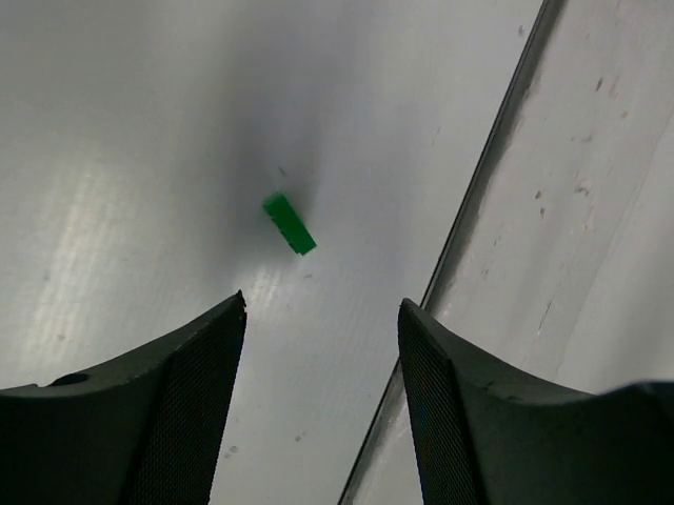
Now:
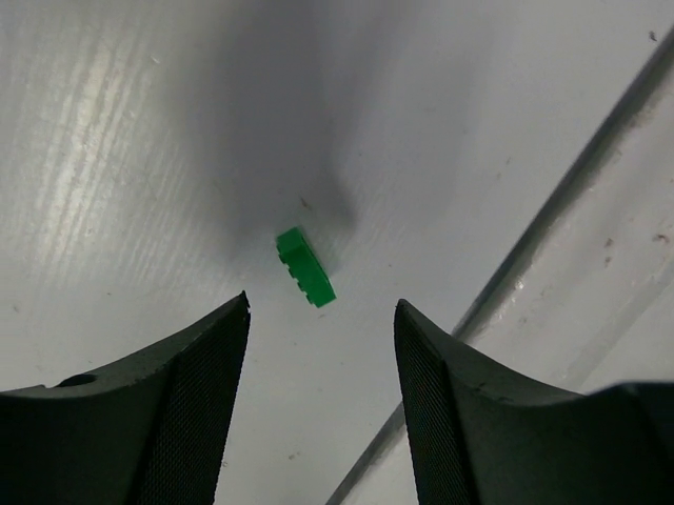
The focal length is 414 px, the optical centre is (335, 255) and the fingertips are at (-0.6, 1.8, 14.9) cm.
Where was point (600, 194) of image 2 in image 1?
[519, 151]
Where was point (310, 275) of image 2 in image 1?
[292, 224]
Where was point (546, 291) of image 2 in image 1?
[497, 242]
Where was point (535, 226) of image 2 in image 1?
[474, 185]
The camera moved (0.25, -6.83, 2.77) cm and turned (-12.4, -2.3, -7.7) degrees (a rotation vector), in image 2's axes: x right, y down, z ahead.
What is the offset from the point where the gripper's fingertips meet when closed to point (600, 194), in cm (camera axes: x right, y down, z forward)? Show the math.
Same point in image 1: (519, 151)
Lens distortion: small
Without the rotation = (519, 151) rotated by (12.4, 2.3, 7.7) degrees = (574, 76)
Parallax in y = 76 - 194 = -118 px
Pixels from centre = 76 - 255 = -179 px
Depth = (focal length * move down - pixels from centre * move ahead) / parallax = (414 * (-6.83) - (-179) * 2.77) / (-118) = (-2827.62 - (-495.83)) / (-118) = -2331.79 / (-118) = 19.8 cm
Right of the camera ≈ 12.9 cm
Down from the camera ≈ -3.0 cm
From the fingertips = (right, down, depth) - fingertips = (12.9, -3.0, 19.8) - (-0.6, 1.8, 14.9) = (13.5, -4.8, 4.9) cm
Would closing now pinch that exact spot? no
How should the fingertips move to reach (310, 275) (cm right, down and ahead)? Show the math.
Same point in image 1: (292, 224)
Lens distortion: small
Without the rotation = (292, 224) rotated by (12.4, 2.3, 7.7) degrees = (318, 127)
Parallax in y = 127 - 275 = -148 px
Pixels from centre = 127 - 255 = -128 px
Depth = (focal length * move down - pixels from centre * move ahead) / parallax = (414 * (-6.83) - (-128) * 2.77) / (-148) = (-2827.62 - (-354.56)) / (-148) = -2473.06 / (-148) = 16.7 cm
Right of the camera = (x - centre x) * depth / focal length = (310 - 335) * 16.7 / 414 = -1.0 cm
Down from the camera = (y - centre y) * depth / focal length = (275 - 255) * 16.7 / 414 = 0.8 cm
From the fingertips = (right, down, depth) - fingertips = (-1.0, 0.8, 16.7) - (-0.6, 1.8, 14.9) = (-0.4, -1.0, 1.8) cm
Would closing now pinch that exact spot? no
